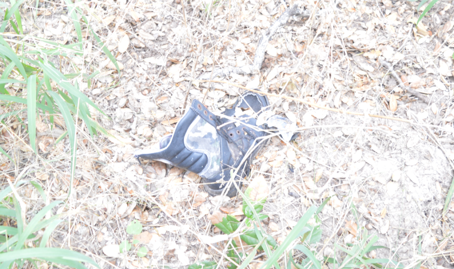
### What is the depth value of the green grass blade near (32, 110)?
~18.4 inches

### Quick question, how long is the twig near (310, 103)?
~13.8 inches

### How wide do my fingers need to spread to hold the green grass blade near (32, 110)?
~0.5 inches

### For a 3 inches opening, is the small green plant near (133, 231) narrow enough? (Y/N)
Y

